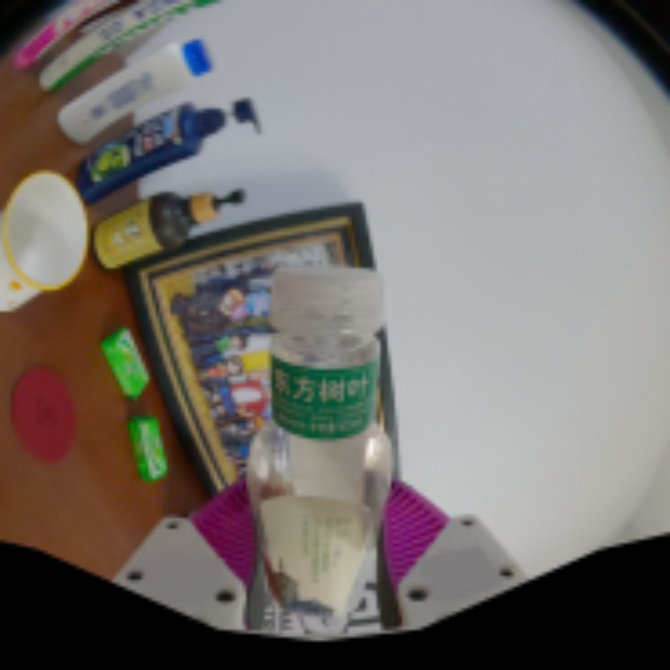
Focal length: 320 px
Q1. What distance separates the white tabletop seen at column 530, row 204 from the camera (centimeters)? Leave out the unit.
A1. 45.9

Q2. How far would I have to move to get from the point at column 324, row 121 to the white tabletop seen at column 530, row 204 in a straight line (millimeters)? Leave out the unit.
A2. 386

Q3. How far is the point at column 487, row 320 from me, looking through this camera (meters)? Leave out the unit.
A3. 0.516

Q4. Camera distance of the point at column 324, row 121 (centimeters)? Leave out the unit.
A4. 41.3

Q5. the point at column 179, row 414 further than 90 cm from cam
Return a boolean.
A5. False

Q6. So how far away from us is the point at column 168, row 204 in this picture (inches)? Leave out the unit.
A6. 11.6

